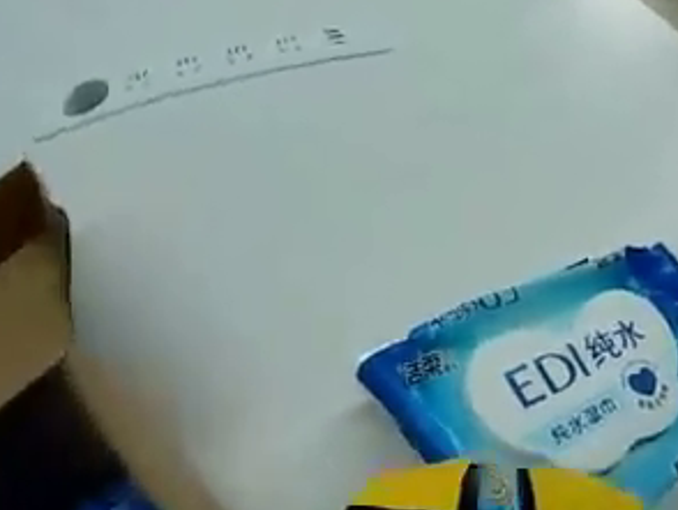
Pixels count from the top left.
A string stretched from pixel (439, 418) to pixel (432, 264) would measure 10.4 centimetres.
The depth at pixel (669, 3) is 219.2 centimetres.
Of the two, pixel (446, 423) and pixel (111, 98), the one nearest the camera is pixel (446, 423).
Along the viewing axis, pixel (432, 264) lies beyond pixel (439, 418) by 8.5 centimetres.
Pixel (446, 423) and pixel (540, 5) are 48.9 centimetres apart.
